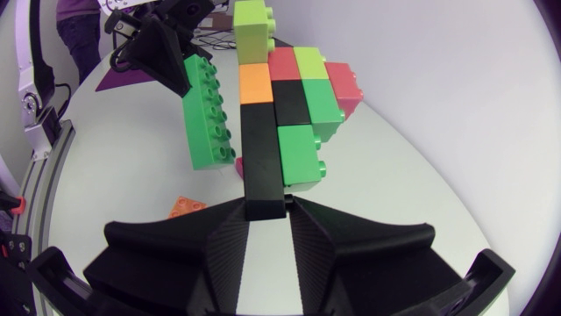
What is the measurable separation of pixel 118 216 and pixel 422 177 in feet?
2.034

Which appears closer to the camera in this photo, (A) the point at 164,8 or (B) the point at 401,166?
(A) the point at 164,8

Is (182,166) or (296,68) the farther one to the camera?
(182,166)

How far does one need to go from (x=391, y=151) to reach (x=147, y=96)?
640 mm

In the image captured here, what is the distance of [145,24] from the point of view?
12.8 centimetres

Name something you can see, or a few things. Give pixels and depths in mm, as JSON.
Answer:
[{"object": "black brick", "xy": [260, 167], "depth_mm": 114}]

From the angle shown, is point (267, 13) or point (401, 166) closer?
point (267, 13)

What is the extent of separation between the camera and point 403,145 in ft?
1.610

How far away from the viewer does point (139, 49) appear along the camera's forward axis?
13.6cm

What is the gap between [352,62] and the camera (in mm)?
677

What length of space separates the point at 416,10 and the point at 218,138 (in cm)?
66.6

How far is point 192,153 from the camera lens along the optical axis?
132 millimetres

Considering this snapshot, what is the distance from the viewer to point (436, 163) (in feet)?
1.468

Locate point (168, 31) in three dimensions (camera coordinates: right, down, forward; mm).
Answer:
(-95, -106, 140)

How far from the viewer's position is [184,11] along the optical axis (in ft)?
0.559

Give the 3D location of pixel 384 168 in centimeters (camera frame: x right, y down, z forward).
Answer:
(24.5, 4.6, 39.1)

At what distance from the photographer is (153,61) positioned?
0.139 m

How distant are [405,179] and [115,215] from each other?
0.547 meters
